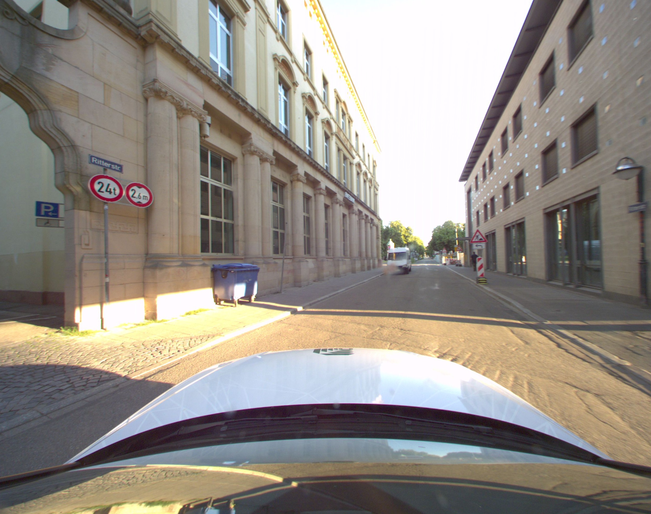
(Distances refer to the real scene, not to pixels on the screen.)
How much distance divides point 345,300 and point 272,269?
347 centimetres

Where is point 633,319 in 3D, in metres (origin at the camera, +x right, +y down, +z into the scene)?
(6.45, 1.34, 5.19)

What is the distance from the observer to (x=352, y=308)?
7.71 m

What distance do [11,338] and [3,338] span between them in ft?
0.40

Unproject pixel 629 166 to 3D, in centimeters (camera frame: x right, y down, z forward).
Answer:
(717, -212, 584)

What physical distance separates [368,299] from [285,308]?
10.4 feet

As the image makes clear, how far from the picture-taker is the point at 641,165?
6.01m

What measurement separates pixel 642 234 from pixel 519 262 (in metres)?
9.91

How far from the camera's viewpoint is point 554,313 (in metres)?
6.14

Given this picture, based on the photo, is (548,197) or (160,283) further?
(548,197)

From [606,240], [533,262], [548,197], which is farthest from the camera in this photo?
[533,262]

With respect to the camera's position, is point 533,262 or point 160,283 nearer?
point 160,283

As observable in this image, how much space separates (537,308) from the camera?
6815 mm

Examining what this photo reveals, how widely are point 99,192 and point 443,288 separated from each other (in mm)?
12508

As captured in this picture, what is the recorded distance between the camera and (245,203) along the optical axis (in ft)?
31.7

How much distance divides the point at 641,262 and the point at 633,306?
109cm

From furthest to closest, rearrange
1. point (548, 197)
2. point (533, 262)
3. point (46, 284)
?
point (533, 262) > point (548, 197) > point (46, 284)

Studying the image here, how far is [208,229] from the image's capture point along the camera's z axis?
8.39 m

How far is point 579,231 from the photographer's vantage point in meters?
8.93

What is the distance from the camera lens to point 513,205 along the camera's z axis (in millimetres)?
14972

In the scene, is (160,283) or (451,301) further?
(451,301)

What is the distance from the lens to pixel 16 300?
29.0 ft

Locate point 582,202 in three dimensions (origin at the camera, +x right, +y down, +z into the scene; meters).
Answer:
(9.11, -1.88, 8.81)
